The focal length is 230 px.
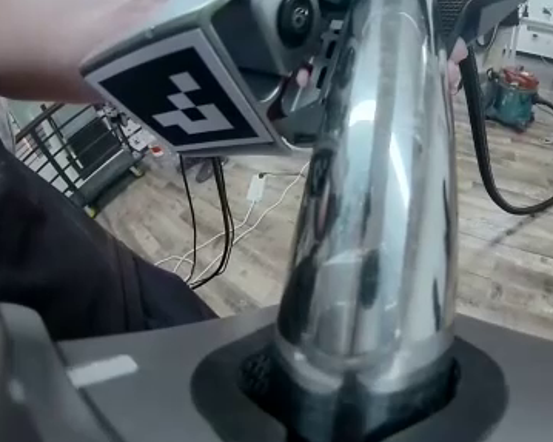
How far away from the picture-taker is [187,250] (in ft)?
4.862

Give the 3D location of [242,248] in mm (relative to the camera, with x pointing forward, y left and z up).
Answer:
(1322, 184, -149)

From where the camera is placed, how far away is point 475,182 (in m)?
0.996

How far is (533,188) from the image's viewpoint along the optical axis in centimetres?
79.6

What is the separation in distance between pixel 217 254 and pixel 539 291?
1.587m

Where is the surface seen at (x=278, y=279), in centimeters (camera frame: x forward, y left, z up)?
(112.7, -0.1, -27.4)

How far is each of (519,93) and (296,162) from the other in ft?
5.816

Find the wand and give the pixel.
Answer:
(373, 216)

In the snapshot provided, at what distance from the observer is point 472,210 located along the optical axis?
917 millimetres

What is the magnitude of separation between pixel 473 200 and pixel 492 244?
28.6cm

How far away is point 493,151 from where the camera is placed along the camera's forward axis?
105.7 centimetres

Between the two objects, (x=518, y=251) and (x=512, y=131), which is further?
(x=512, y=131)

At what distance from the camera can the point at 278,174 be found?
1.632 metres

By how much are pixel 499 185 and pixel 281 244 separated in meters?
1.299

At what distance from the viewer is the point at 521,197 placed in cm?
81.1

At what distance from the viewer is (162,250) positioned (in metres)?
1.558

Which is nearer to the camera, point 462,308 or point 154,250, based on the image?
point 462,308
